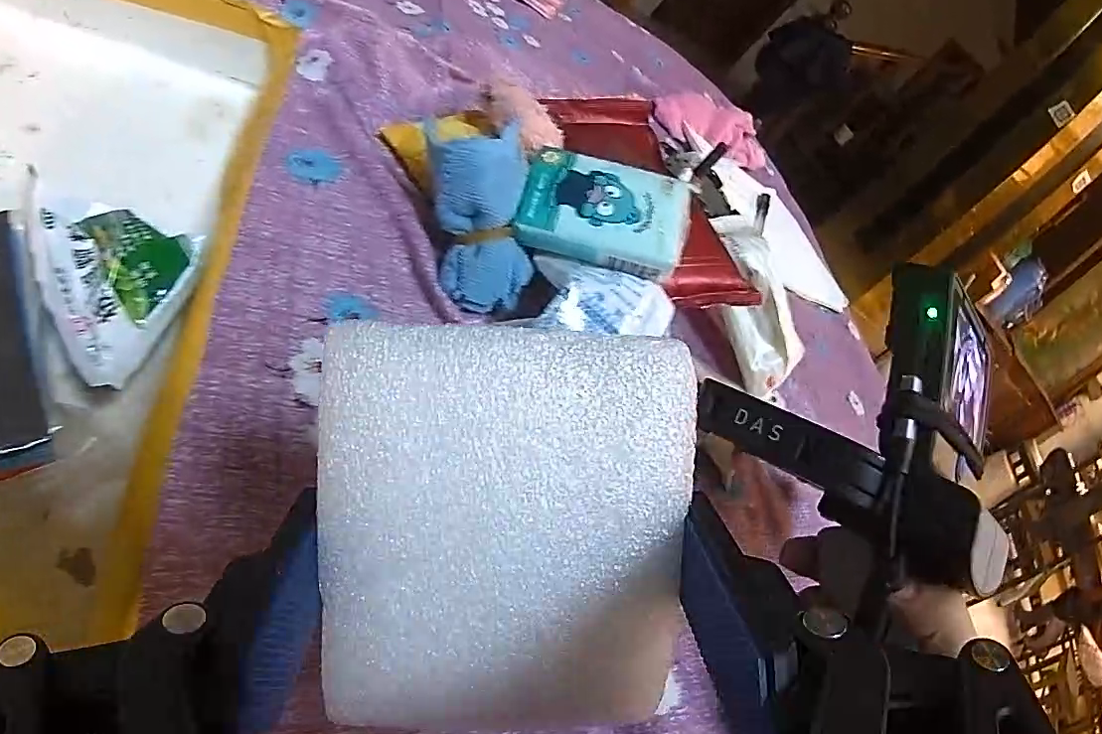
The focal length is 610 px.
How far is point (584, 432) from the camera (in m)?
0.114
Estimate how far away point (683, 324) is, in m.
0.356
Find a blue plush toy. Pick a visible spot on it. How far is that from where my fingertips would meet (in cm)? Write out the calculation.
Where the fingertips would meet: pixel (500, 516), depth ~ 13.1 cm
Blue plush toy: pixel (478, 178), depth ~ 24.0 cm
Ahead = object depth - fingertip depth = 24.0 - 13.1 = 10.9 cm
Right of the fingertips ~ -0.9 cm
Down from the fingertips ~ -10.7 cm
Distance = sqrt(ahead**2 + right**2 + down**2) = sqrt(10.9**2 + (-0.9)**2 + (-10.7)**2) = 15.3 cm
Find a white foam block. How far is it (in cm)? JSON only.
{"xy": [506, 478], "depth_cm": 11.0}
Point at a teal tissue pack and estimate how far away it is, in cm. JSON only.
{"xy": [621, 218], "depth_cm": 25.9}
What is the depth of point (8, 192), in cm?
16.2
